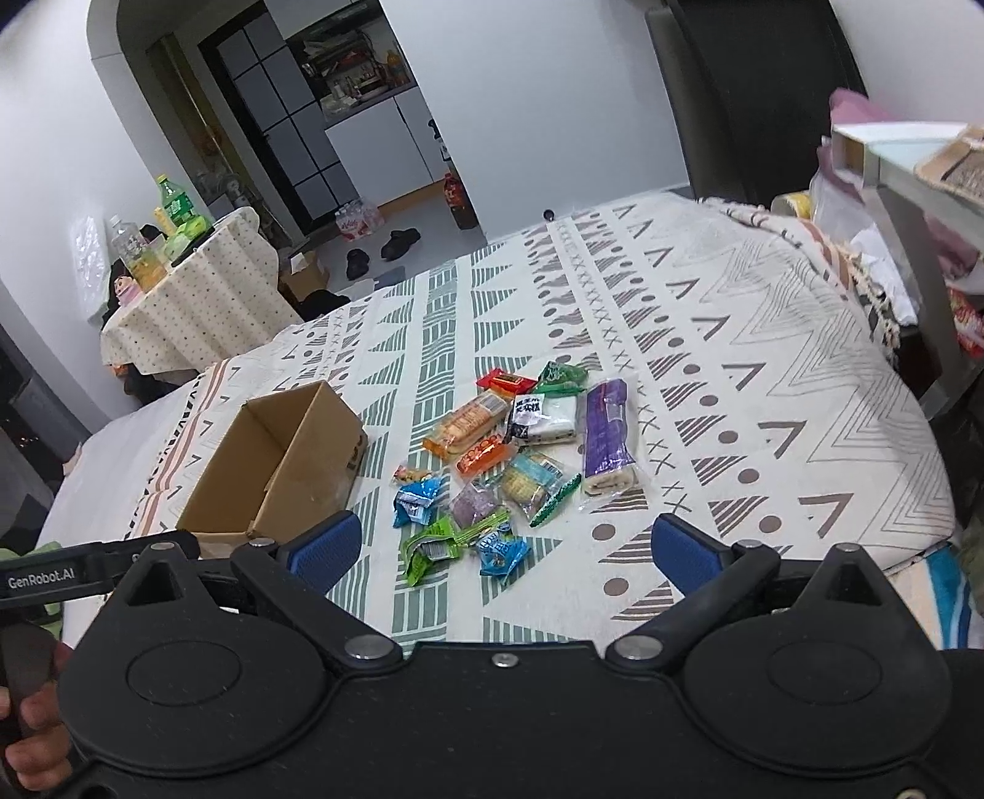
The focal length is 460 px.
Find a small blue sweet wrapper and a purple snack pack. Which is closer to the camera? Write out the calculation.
Small blue sweet wrapper: pixel (415, 503), depth: about 40.9 cm
Purple snack pack: pixel (609, 461), depth: about 36.3 cm
Comparison: 36.3 < 40.9
Closer: purple snack pack
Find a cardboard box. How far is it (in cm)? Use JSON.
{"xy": [281, 470], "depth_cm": 39.0}
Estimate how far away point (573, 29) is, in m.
1.168
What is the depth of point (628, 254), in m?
0.613
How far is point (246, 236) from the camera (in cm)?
106.2
